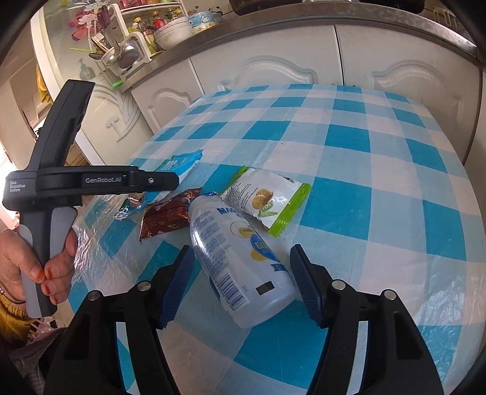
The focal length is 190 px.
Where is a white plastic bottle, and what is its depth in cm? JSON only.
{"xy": [254, 287], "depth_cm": 8.2}
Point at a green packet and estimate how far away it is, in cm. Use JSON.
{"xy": [265, 195], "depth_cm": 14.2}
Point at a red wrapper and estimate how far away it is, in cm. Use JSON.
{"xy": [164, 217], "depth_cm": 16.4}
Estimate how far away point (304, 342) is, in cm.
8.6
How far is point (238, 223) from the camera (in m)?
0.112
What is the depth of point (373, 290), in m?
0.092
